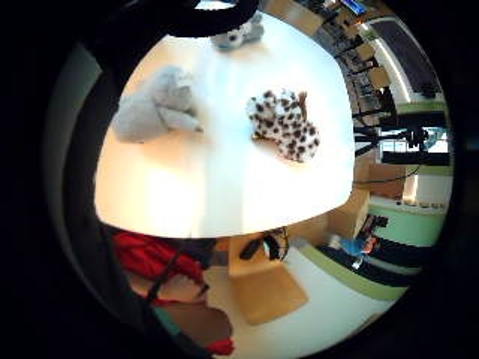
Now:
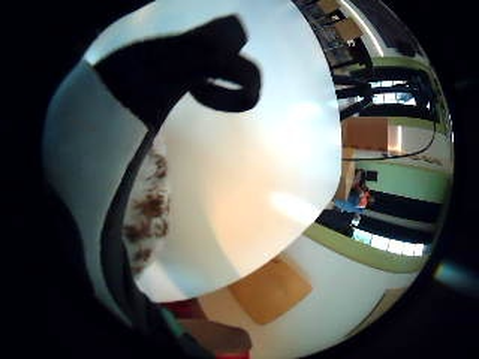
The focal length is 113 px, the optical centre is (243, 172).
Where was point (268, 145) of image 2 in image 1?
[318, 154]
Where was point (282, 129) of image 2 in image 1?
[322, 150]
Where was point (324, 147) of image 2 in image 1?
[337, 165]
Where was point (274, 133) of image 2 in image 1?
[320, 151]
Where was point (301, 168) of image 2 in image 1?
[326, 168]
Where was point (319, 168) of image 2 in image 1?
[334, 174]
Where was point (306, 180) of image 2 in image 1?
[327, 175]
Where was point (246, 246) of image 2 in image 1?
[304, 190]
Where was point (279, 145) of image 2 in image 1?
[320, 155]
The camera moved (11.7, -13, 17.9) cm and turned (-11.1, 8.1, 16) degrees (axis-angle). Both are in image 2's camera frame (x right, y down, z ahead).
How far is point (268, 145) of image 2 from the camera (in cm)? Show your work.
In image 1: (318, 154)
Lens distortion: too large to triangulate
Depth by eye: about 10.6 cm
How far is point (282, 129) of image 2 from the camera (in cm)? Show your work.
In image 1: (322, 150)
Lens distortion: too large to triangulate
Depth by eye: about 11.1 cm
